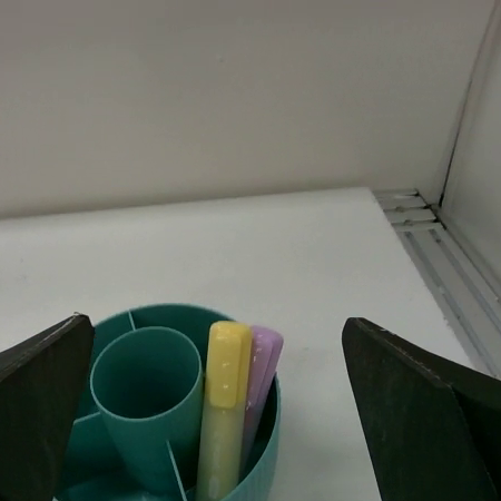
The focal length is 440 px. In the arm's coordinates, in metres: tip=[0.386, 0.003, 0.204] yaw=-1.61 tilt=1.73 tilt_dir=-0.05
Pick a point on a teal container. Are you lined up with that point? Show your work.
Teal container: pixel (254, 482)
Where the gripper would land, going straight down: (233, 494)
Gap right in the picture ≈ 0.011 m
Gap up in the picture ≈ -0.001 m
Picture right, in the arm's axes = (cos(yaw), sin(yaw)) = (cos(-1.61), sin(-1.61)) = (-0.039, -0.999)
Picture up, in the arm's axes = (-sin(yaw), cos(yaw)) = (0.999, -0.039)
Move = gap right × picture right + gap up × picture up = 0.011 × (-0.039, -0.999) + (-0.001) × (0.999, -0.039) = (-0.001, -0.011) m
Target = tip + move = (0.386, 0.003) + (-0.001, -0.011) = (0.385, -0.008) m
Length of the move = √((-0.001)² + (-0.011)²) = 0.011 m
Lined up (within 0.02 m)? 0.011 < 0.02, so yes
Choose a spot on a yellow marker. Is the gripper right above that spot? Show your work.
Yellow marker: pixel (223, 414)
Where the gripper would land, going straight down: (233, 494)
Gap right in the picture ≈ -0.003 m
Gap up in the picture ≈ 0.026 m
Picture right, in the arm's axes = (cos(yaw), sin(yaw)) = (cos(-1.61), sin(-1.61)) = (-0.039, -0.999)
Picture up, in the arm's axes = (-sin(yaw), cos(yaw)) = (0.999, -0.039)
Move = gap right × picture right + gap up × picture up = -0.003 × (-0.039, -0.999) + 0.026 × (0.999, -0.039) = (0.026, 0.002) m
Target = tip + move = (0.386, 0.003) + (0.026, 0.002) = (0.412, 0.005) m
Length of the move = √(0.026² + 0.002²) = 0.026 m
Lined up (within 0.02 m)? 0.026 ≥ 0.02, so no
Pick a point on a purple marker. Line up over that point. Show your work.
Purple marker: pixel (261, 363)
Where the gripper would land, going straight down: (233, 494)
Gap right in the picture ≈ 0.019 m
Gap up in the picture ≈ 0.052 m
Picture right, in the arm's axes = (cos(yaw), sin(yaw)) = (cos(-1.61), sin(-1.61)) = (-0.039, -0.999)
Picture up, in the arm's axes = (-sin(yaw), cos(yaw)) = (0.999, -0.039)
Move = gap right × picture right + gap up × picture up = 0.019 × (-0.039, -0.999) + 0.052 × (0.999, -0.039) = (0.051, -0.021) m
Target = tip + move = (0.386, 0.003) + (0.051, -0.021) = (0.437, -0.018) m
Length of the move = √(0.051² + (-0.021)²) = 0.055 m
Lined up before the move (within 0.02 m)? 0.055 ≥ 0.02, so no
